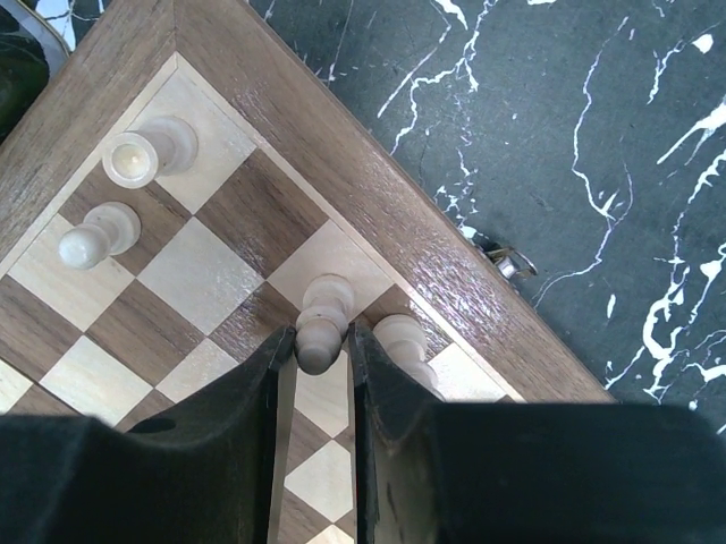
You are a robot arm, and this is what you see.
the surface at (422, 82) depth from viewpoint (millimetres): 165
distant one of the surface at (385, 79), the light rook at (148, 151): surface at (385, 79)
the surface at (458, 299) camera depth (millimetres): 167
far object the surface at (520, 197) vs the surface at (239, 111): surface at (520, 197)
